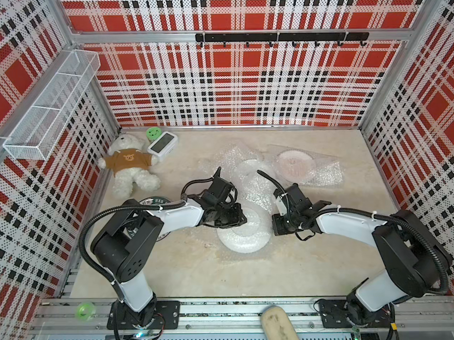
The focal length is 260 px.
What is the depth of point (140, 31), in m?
0.914
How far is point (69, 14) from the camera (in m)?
0.865
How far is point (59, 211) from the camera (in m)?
0.867
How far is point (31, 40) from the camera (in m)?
0.754
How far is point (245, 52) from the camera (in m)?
0.990
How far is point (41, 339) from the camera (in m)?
0.723
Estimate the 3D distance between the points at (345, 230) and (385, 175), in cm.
68.3
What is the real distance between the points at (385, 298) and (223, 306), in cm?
43.6
